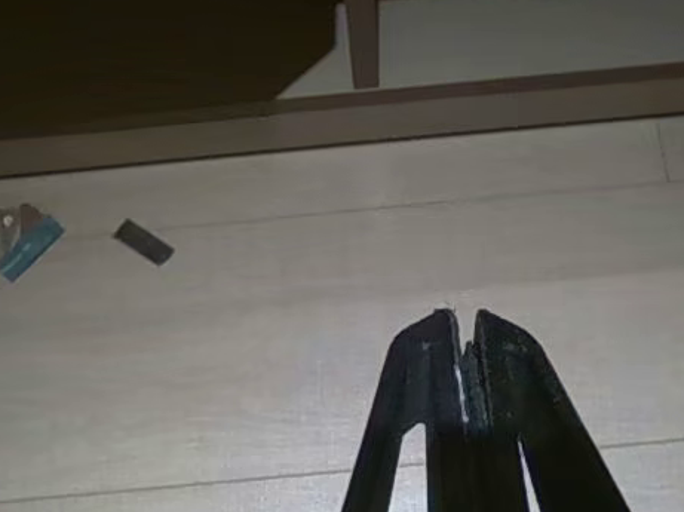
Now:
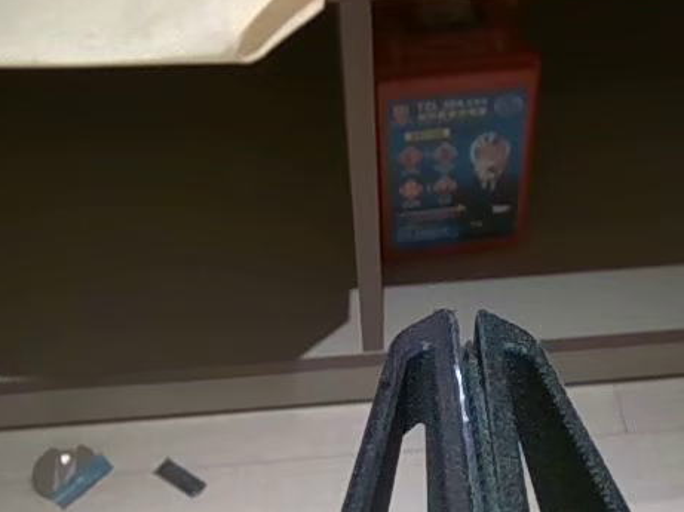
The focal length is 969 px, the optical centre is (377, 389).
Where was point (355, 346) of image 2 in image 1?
[342, 82]
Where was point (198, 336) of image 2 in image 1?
[150, 69]
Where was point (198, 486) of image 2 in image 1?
[165, 251]
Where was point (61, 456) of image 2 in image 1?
[3, 218]
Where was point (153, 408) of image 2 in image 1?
[105, 159]
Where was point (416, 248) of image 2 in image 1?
out of view
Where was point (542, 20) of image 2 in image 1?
out of view
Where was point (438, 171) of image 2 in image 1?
out of view
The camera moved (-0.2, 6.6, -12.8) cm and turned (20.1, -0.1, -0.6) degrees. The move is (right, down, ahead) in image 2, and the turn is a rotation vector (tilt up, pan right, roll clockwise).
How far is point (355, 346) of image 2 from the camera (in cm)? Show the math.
In image 1: (342, 82)
Lens distortion: small
Without the rotation = (342, 82) rotated by (-20.1, 0.1, 0.6) degrees = (347, 431)
Disparity in y = 431 − 346 = 85 px
Pixels from centre = 431 − 389 = 42 px
Depth = (focal length × move down − pixels from centre × move ahead) / disparity = (969 × 6.6 − 42 × (-12.8)) / 85 = (6395.4 − (-537.6)) / 85 = 6933 / 85 = 81.6 cm
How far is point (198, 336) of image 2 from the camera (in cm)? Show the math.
In image 1: (150, 69)
Lens distortion: small
Without the rotation = (150, 69) rotated by (-20.1, 0.1, 0.6) degrees = (165, 418)
Disparity in y = 418 − 336 = 82 px
Pixels from centre = 418 − 389 = 29 px
Depth = (focal length × move down − pixels from centre × move ahead) / disparity = (969 × 6.6 − 29 × (-12.8)) / 82 = (6395.4 − (-371.2)) / 82 = 6766.6 / 82 = 82.5 cm
